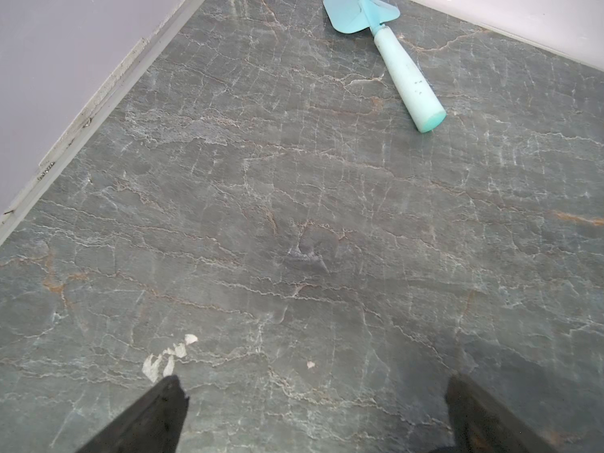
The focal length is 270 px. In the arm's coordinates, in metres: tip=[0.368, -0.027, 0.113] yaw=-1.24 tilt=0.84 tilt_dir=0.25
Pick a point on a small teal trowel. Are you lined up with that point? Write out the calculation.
Small teal trowel: pixel (353, 15)
Spot straight below the gripper: (297, 371)
Offset right in the picture ≈ 0.050 m
Offset up in the picture ≈ 0.305 m
Picture right, in the arm's axes = (cos(yaw), sin(yaw)) = (cos(-1.24), sin(-1.24)) = (0.325, -0.946)
Picture up, in the arm's axes = (-sin(yaw), cos(yaw)) = (0.946, 0.325)
Move = offset right × picture right + offset up × picture up = 0.050 × (0.325, -0.946) + 0.305 × (0.946, 0.325) = (0.305, 0.052) m
New position = tip + move = (0.368, -0.027) + (0.305, 0.052) = (0.673, 0.025) m
Length of the move = √(0.305² + 0.052²) = 0.309 m
Lined up (within 0.02 m)? 0.309 ≥ 0.02, so no
